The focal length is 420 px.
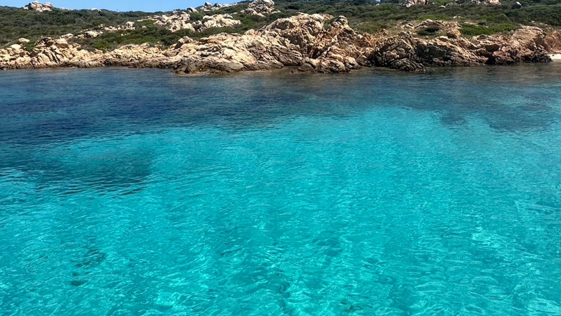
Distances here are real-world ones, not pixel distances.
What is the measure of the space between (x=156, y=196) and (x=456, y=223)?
8.40m

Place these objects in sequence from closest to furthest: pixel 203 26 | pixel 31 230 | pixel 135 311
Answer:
pixel 135 311, pixel 31 230, pixel 203 26

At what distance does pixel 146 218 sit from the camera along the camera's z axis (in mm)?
11476

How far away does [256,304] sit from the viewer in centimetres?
809

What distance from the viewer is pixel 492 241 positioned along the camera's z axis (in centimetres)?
975

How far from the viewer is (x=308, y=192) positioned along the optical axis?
12817mm

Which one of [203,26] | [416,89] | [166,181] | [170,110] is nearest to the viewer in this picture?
[166,181]

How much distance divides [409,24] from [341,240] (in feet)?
198

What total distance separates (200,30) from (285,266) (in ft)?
231

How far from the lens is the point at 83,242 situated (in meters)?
10.3

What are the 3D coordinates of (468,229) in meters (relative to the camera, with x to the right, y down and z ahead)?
(4.62, 1.74, 10.32)

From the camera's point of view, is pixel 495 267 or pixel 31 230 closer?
pixel 495 267

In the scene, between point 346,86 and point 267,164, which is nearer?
point 267,164

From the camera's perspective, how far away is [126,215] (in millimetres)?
11611

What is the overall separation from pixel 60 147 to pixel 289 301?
45.1ft

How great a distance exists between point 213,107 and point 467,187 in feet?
54.7

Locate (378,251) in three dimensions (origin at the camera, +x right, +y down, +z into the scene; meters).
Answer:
(2.22, 2.11, 9.62)

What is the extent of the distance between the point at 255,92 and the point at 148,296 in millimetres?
23464

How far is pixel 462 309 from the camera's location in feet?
25.3

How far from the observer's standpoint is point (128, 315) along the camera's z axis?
7.89 metres

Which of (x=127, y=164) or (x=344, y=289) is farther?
(x=127, y=164)

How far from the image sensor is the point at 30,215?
11.7 meters

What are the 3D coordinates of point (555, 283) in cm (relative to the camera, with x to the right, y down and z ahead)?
(540, 245, 823)
